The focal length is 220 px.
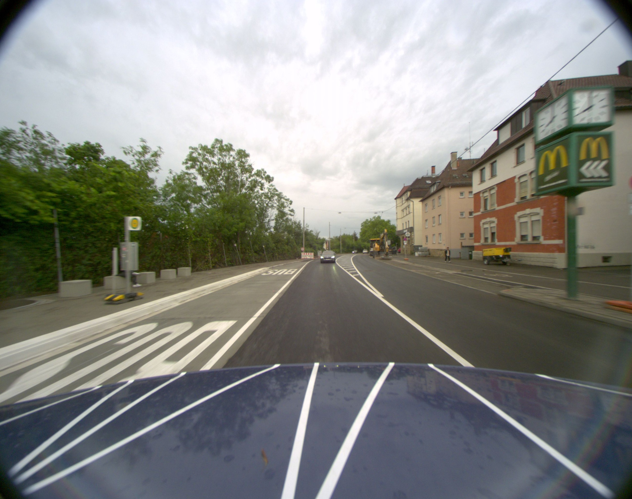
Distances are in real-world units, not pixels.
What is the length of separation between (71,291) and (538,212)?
1000 inches

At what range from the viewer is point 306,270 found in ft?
58.8

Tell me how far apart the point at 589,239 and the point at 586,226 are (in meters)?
0.81

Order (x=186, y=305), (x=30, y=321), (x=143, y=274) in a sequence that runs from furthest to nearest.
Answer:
(x=143, y=274)
(x=186, y=305)
(x=30, y=321)

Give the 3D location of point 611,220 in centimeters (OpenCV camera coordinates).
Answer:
(1818, -191, 1372)

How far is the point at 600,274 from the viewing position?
1165 cm

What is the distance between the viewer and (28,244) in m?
7.59

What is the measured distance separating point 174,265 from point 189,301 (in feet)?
27.6

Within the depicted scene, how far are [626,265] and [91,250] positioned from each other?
2889 cm

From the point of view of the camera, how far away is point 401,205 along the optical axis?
56.9 metres

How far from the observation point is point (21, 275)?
7.30 meters

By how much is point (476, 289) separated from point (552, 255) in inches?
432

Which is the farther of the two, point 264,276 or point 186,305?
point 264,276

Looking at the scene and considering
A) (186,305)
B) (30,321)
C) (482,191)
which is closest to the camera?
(30,321)

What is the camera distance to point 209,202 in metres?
24.8

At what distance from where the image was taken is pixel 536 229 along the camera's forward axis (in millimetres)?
16183

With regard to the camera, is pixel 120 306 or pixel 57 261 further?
pixel 57 261

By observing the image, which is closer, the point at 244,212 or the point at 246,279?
the point at 246,279

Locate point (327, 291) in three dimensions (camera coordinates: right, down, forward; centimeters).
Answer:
(42, 156, 878)

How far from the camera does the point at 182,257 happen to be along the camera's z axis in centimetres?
1493

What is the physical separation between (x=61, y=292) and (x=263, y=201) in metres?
25.8

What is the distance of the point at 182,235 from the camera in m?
14.8

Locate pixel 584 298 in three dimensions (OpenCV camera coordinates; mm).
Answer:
(8396, 1448, 6975)
